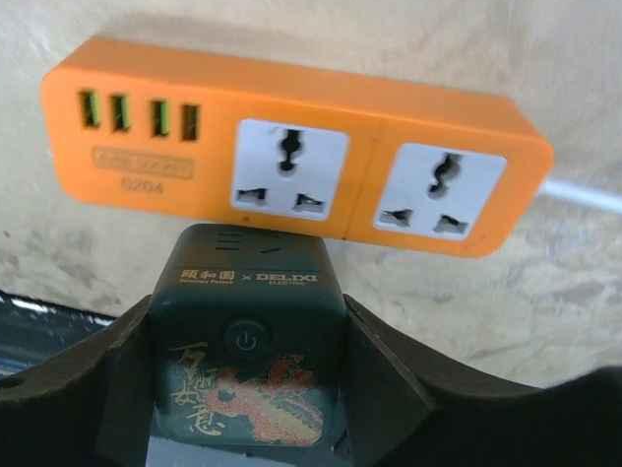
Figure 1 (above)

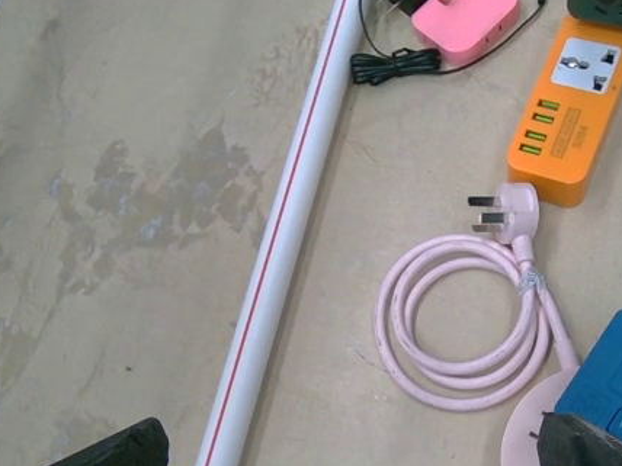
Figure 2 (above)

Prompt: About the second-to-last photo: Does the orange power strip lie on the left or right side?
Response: Left.

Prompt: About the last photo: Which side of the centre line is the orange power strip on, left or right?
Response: Right.

